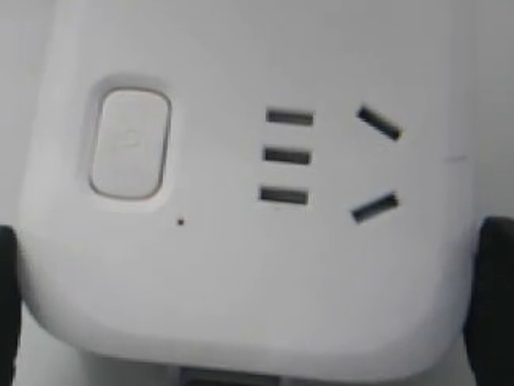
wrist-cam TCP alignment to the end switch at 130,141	Left 2 cm / up 3 cm
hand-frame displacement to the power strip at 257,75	Right 0 cm / up 4 cm / forward 0 cm
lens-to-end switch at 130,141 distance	11 cm
